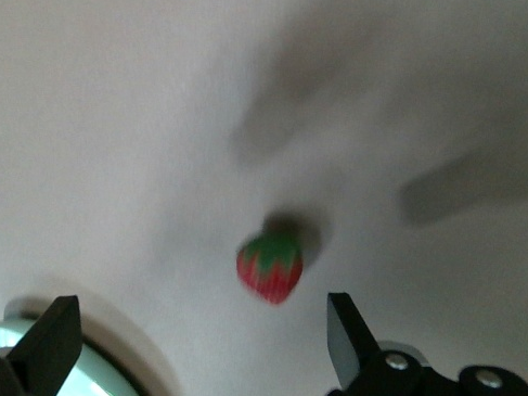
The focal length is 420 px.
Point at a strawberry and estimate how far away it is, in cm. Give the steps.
Location: (269, 260)
Endpoints: (252, 289), (292, 234)
Apparent size = sqrt((292 - 252)^2 + (289 - 234)^2) = 68 px
Real size: about 3.0 cm
Depth = focal length * real size / apparent size = 420 * 3.0 / 68 = 18.5 cm
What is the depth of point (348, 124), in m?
0.157
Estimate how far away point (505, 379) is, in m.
0.093
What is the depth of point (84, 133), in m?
0.216
